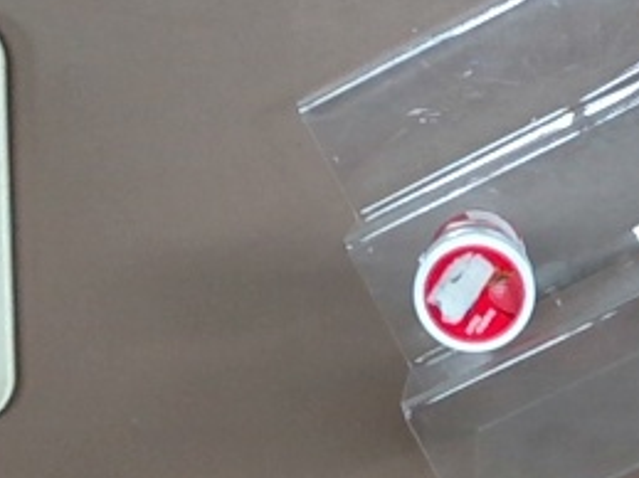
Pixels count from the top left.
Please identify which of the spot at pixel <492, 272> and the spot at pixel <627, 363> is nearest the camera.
the spot at pixel <492, 272>
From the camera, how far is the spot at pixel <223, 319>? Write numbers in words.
sixty-one centimetres
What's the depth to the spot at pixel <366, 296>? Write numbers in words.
sixty centimetres
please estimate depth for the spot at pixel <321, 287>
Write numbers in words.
sixty centimetres
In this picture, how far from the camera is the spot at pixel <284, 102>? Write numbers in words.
fifty-eight centimetres
